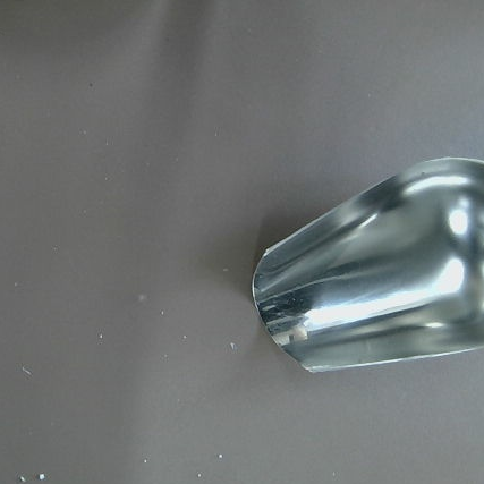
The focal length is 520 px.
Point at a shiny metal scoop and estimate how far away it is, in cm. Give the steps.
Position in the image: (405, 268)
Edge pixels: (387, 179), (411, 359)
Apparent span = √((411 − 387)² + (359 − 179)²) = 182 px
True span ≈ 9.5 cm
Distance from the camera = focal length × true span ÷ apparent span = 520 × 9.5 ÷ 182 = 27.1 cm
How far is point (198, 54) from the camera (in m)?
0.30
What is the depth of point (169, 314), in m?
0.30
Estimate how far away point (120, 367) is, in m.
0.30
